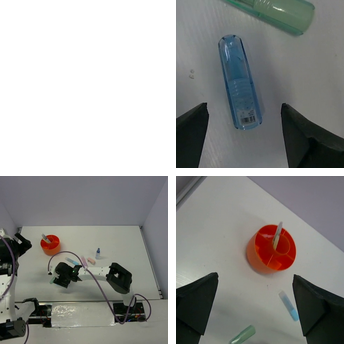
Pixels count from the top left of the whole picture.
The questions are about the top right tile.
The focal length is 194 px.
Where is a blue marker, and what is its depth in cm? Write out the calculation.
Location: (240, 87)
Edge pixels: (228, 35), (249, 129)
Span in pixels = sqrt((249 - 228)^2 + (129 - 35)^2) = 96 px
Physical span ≈ 8.4 cm
Distance = focal length * physical span / span in pixels = 194 * 8.4 / 96 = 17.0 cm
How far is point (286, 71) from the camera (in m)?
0.174
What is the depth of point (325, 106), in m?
0.184
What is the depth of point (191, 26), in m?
0.162
